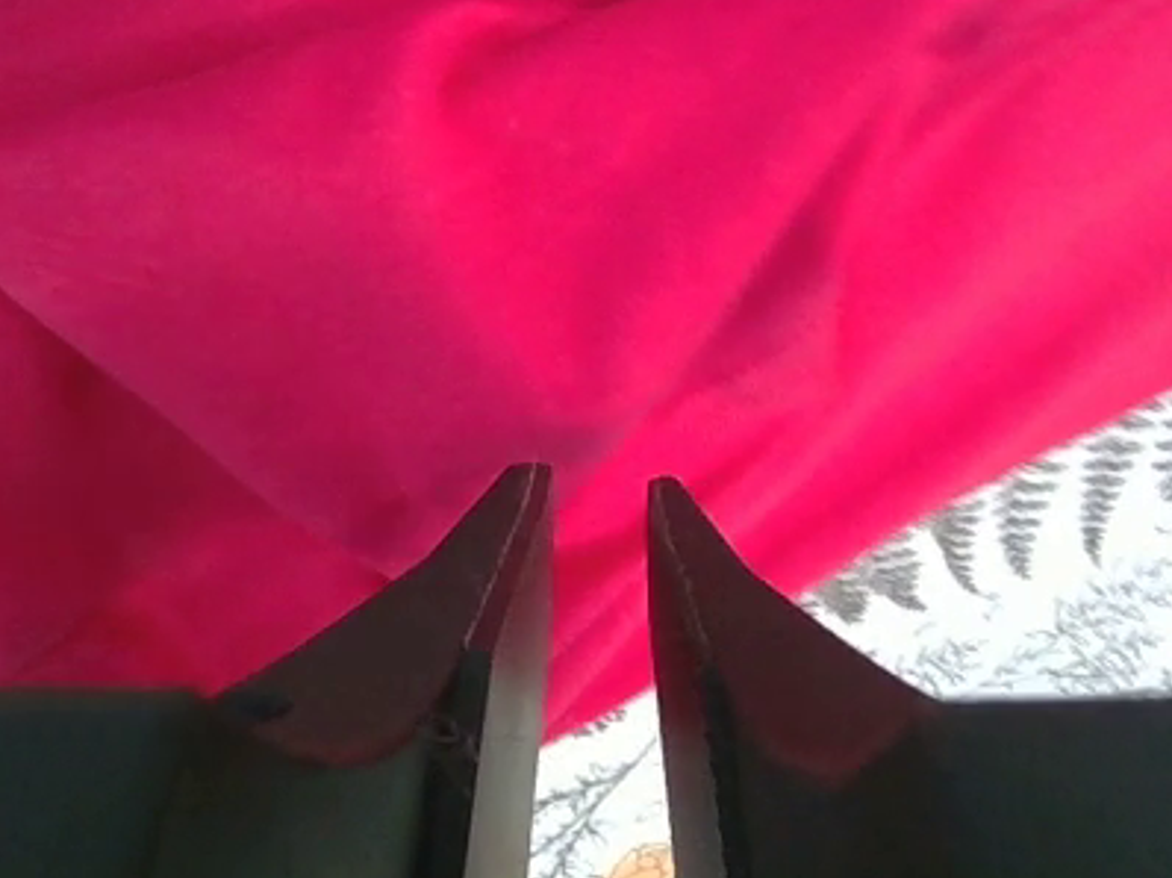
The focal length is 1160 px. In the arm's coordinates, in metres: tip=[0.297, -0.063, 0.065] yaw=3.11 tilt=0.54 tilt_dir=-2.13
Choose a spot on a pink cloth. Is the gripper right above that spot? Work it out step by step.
Pink cloth: at (281, 86)
Spot straight below the gripper: (551, 425)
Offset right in the image ≈ -0.033 m
Offset up in the image ≈ 0.048 m
Image right, in the arm's axes = (cos(yaw), sin(yaw)) = (cos(3.11), sin(3.11)) = (-1.000, 0.032)
Image up, in the arm's axes = (-sin(yaw), cos(yaw)) = (-0.032, -1.000)
Move = offset right × image right + offset up × image up = -0.033 × (-1.000, 0.032) + 0.048 × (-0.032, -1.000) = (0.031, -0.049) m
Goal = tip + move = (0.297, -0.063) + (0.031, -0.049) = (0.328, -0.112) m
Length of the move = √(0.031² + (-0.049)²) = 0.058 m
Lined up (within 0.02 m)? 0.058 ≥ 0.02, so no
